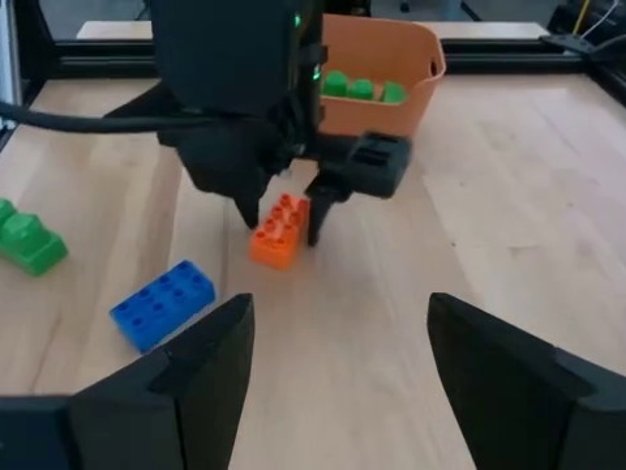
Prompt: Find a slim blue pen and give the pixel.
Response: I can't tell, because I don't see any slim blue pen.

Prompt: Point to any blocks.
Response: column 281, row 233

